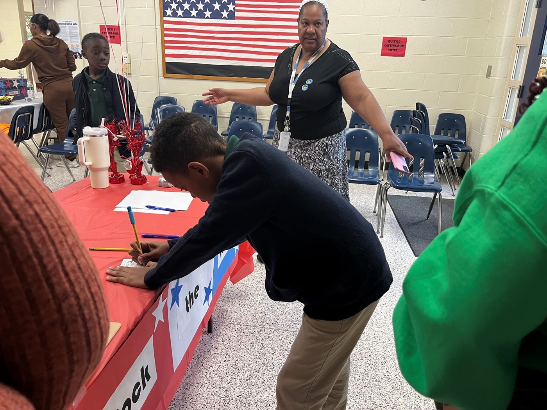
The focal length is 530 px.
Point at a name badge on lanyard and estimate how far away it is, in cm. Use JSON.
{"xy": [291, 87], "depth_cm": 248.2}
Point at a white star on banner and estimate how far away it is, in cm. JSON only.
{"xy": [159, 312], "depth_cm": 157.4}
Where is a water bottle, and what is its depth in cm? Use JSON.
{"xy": [95, 155], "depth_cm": 210.7}
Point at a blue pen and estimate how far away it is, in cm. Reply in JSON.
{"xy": [159, 236], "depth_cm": 175.3}
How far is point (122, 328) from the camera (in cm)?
135.1
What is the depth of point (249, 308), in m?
2.582
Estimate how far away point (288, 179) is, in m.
1.375
